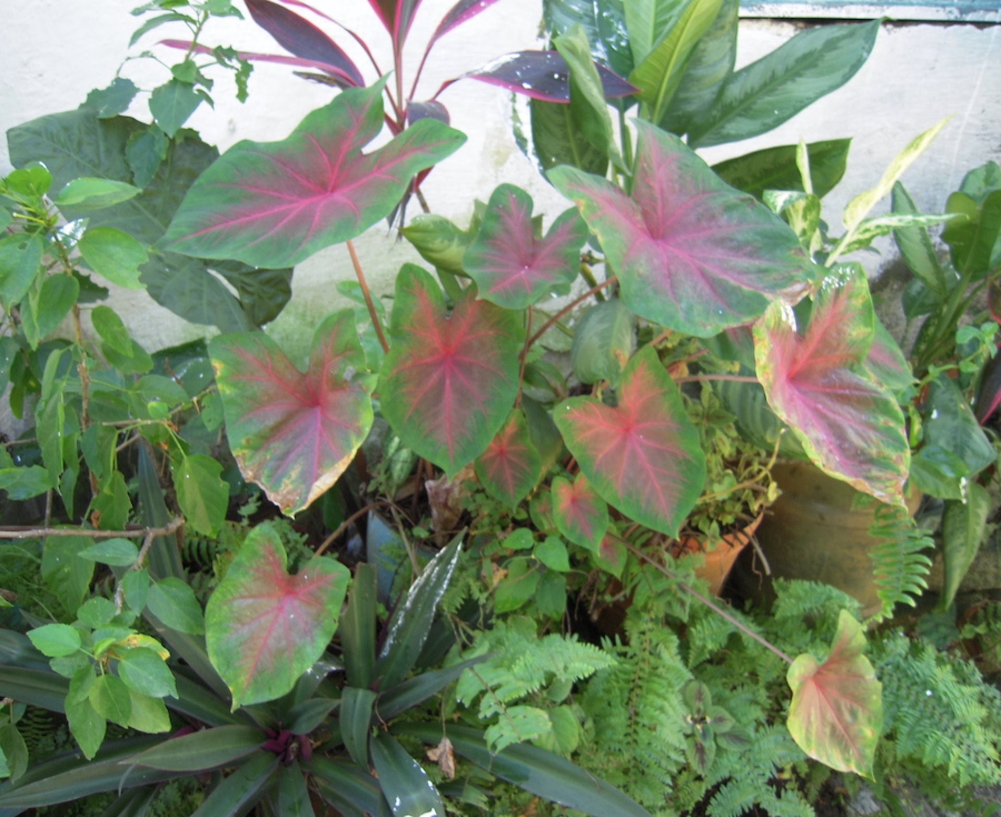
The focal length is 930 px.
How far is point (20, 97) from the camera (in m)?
1.247
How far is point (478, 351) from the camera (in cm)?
93.9
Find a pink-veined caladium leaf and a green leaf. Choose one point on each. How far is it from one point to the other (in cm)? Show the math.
Pink-veined caladium leaf: at (304, 184), depth ≈ 86.1 cm
Green leaf: at (785, 82), depth ≈ 109.9 cm
Difference across the image ≈ 54.8 cm
Depth difference = 109.9 - 86.1 = 23.8 cm
Straight-line distance = √(difference across the image² + depth difference²) = √(54.8² + 23.8²) = 59.7 cm
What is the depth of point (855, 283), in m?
0.915
